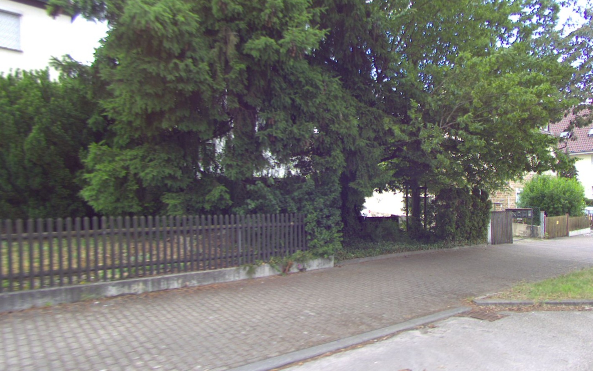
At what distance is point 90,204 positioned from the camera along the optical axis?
812 cm

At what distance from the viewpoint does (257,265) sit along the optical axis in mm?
7749

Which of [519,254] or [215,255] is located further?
[519,254]

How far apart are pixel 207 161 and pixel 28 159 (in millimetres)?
3456

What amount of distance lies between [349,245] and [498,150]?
4653mm

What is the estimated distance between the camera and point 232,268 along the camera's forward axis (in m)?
7.40

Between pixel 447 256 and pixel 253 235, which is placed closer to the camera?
pixel 253 235

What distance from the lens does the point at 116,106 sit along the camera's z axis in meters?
8.07

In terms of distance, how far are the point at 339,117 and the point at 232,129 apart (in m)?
2.14

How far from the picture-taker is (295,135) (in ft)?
25.9

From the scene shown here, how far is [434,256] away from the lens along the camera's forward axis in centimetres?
1070

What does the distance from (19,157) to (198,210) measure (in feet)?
11.6

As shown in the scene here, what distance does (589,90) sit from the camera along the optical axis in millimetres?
7309

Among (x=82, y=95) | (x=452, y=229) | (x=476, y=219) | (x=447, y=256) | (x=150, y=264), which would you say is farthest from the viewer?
(x=476, y=219)

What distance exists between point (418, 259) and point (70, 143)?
828cm

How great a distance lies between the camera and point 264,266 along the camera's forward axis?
308 inches

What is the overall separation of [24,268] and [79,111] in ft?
13.4

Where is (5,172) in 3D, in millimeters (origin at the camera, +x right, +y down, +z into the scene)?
(-6088, -245, 9082)

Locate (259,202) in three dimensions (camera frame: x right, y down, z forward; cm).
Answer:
(-78, 35, 881)

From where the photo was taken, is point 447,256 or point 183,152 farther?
point 447,256

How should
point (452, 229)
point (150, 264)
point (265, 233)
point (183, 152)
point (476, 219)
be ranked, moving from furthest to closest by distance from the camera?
point (476, 219)
point (452, 229)
point (183, 152)
point (265, 233)
point (150, 264)

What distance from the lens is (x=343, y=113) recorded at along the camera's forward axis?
28.3 ft

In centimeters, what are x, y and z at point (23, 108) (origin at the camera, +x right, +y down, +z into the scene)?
(-535, -144, 853)
